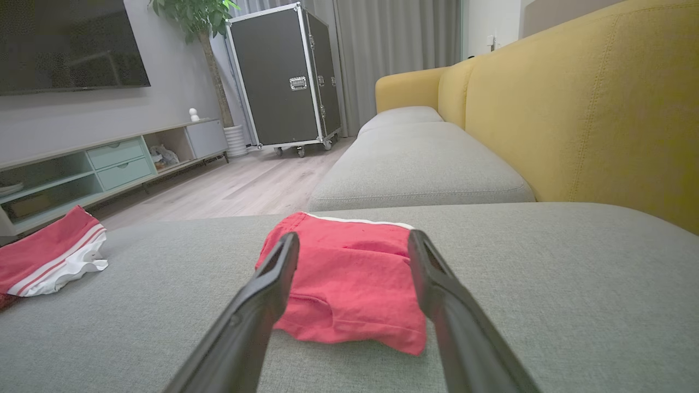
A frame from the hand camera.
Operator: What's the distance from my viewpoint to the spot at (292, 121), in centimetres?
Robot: 269.9
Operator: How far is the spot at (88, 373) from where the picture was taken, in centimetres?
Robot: 23.3
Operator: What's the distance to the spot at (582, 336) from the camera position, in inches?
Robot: 8.2
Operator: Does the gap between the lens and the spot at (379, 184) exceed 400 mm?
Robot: Yep.
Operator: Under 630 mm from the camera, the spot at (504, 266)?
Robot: Yep.
